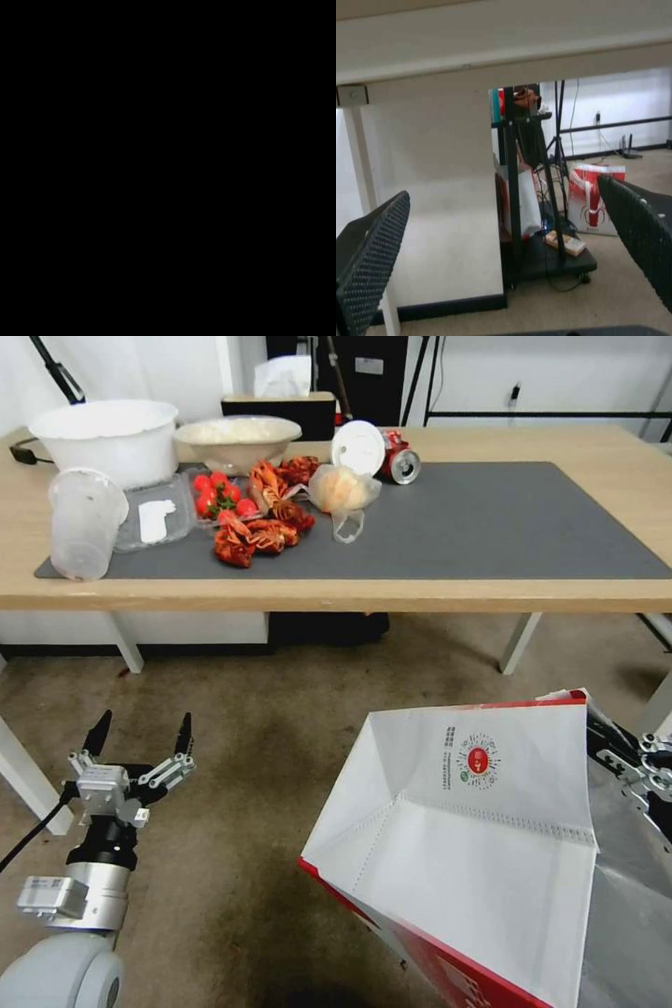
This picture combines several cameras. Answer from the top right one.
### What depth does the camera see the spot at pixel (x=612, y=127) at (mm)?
3063 mm

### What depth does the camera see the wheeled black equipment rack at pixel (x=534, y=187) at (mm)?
1157 mm

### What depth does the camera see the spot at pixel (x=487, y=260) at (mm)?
902 mm

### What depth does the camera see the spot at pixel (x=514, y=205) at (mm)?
1008 mm

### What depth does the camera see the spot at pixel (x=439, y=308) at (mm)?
905 mm

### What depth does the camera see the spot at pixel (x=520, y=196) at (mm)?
1097 mm

